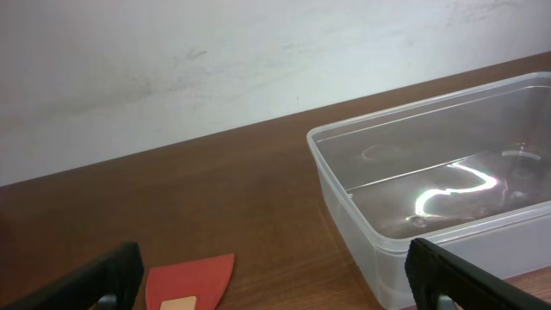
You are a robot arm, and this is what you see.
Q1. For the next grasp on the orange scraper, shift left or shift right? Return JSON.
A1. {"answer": "left"}

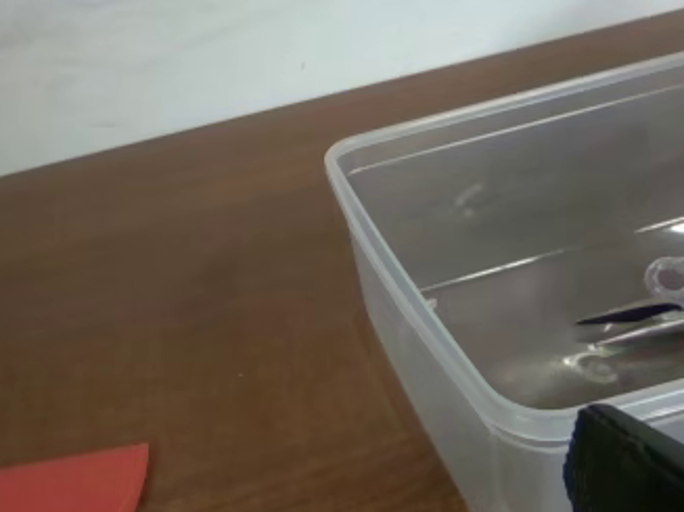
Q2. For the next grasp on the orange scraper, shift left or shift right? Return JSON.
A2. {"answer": "left"}

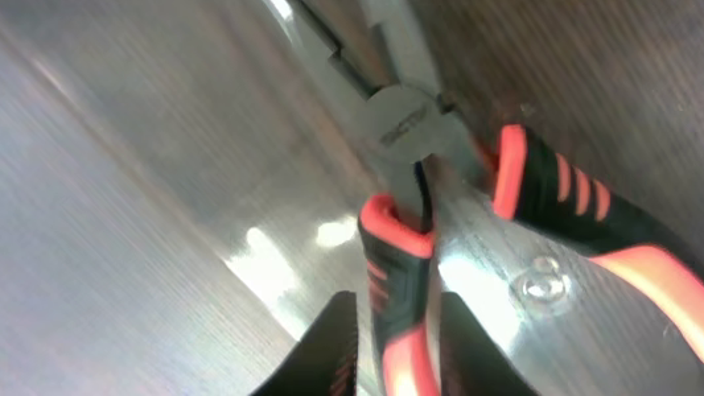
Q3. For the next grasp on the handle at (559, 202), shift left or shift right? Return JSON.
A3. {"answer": "right"}

